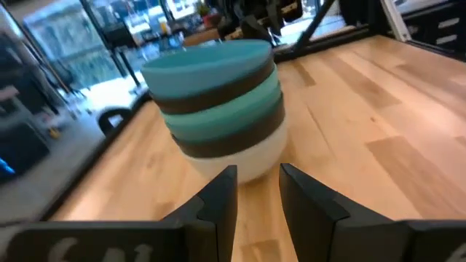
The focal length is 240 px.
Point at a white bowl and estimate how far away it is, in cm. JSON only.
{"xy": [256, 159], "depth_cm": 26.9}
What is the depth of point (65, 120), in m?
4.23
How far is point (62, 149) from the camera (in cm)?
319.7
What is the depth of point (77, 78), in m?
4.71
